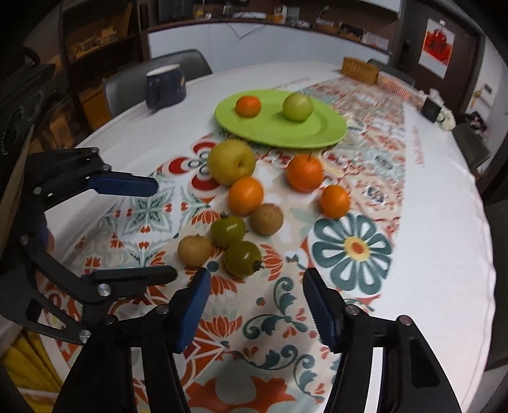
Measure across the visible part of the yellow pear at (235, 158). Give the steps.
Physical size ≈ 4.8 cm
Opposite edges: (209, 172), (252, 150)
Size in the image = √((252 − 209)² + (172 − 150)²) = 48 px
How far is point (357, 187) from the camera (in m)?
0.222
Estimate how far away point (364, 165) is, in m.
0.250
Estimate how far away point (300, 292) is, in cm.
15.0
